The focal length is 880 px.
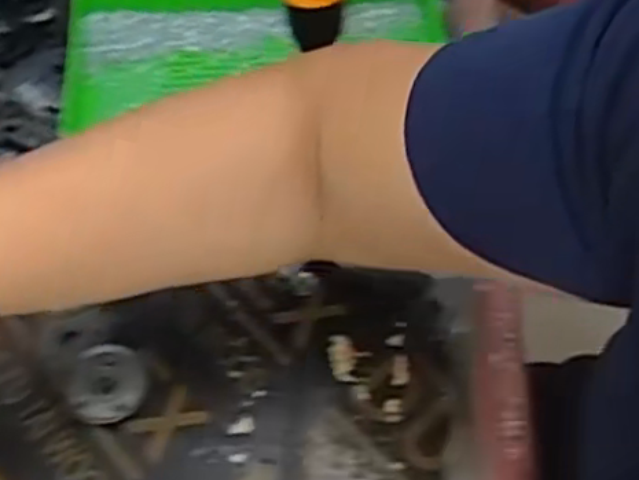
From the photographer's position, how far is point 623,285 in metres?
0.27

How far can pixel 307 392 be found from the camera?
1.542ft

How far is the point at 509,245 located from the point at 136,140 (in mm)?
166

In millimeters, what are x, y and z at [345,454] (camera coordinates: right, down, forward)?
(13, 110, 448)

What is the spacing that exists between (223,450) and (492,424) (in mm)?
140

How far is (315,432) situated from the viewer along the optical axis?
45.5cm

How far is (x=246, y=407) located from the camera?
1.526 ft

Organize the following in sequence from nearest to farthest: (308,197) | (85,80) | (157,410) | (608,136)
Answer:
(608,136) < (308,197) < (157,410) < (85,80)

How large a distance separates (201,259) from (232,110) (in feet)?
0.24

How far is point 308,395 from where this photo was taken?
469 millimetres

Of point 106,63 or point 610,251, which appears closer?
point 610,251

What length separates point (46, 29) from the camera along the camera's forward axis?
0.61 metres

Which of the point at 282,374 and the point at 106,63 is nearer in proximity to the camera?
the point at 282,374

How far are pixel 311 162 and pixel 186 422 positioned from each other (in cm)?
16.2

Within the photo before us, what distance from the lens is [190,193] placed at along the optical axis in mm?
389

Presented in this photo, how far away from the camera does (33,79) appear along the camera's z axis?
58.6 cm

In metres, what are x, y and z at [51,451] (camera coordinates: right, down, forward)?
(-0.138, 0.109, 0.449)

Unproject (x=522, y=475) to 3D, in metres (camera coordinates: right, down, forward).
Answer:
(0.100, 0.116, 0.431)

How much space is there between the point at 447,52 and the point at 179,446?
24.2cm

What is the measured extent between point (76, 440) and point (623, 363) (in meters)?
0.28

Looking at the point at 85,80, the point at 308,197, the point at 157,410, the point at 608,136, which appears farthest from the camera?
the point at 85,80

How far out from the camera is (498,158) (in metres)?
0.33

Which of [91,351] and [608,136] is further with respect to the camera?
[91,351]
